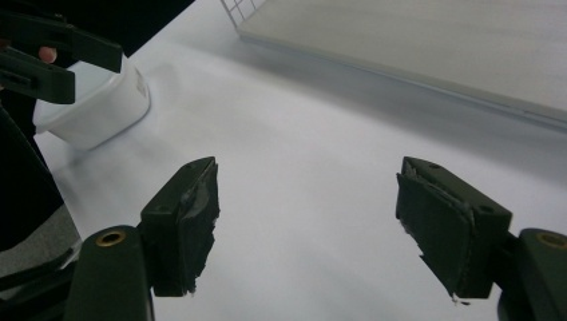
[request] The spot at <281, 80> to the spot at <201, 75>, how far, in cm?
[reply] Roughly 12.9 cm
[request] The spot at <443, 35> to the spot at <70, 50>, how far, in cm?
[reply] Roughly 32.1 cm
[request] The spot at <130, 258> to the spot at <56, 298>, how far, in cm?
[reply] Roughly 1.8 cm
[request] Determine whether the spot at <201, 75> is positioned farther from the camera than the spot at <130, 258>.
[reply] Yes
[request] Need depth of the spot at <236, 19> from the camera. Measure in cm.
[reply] Roughly 44.0 cm
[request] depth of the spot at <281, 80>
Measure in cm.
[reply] Roughly 32.4 cm
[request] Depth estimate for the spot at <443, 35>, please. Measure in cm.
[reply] Roughly 25.4 cm
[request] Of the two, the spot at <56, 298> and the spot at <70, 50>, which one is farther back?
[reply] The spot at <70, 50>
